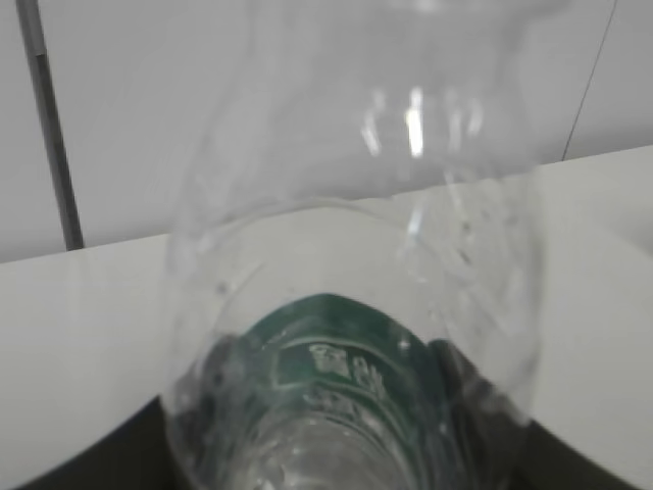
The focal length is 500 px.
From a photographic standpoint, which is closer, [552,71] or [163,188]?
[163,188]

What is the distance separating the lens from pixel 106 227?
0.899 ft

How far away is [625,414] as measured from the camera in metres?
0.20

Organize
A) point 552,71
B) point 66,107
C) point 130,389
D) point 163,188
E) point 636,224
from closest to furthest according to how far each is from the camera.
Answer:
1. point 130,389
2. point 66,107
3. point 163,188
4. point 636,224
5. point 552,71

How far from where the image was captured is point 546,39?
0.36 metres

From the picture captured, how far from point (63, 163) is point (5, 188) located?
28mm

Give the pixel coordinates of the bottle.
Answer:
[357,307]

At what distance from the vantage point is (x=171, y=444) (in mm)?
75

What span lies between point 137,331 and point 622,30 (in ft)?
1.34

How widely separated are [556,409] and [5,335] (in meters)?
0.22

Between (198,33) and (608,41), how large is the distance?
319mm

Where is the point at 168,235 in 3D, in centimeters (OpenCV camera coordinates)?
(-8.6, 0.4, 27.6)

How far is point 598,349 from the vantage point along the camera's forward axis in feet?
0.74

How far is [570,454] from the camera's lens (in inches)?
2.94

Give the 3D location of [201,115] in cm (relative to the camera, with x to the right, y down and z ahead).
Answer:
(-6.7, -6.0, 26.8)

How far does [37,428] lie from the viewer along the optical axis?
172mm

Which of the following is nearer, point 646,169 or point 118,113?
point 118,113

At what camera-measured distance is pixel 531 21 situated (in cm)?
34.6
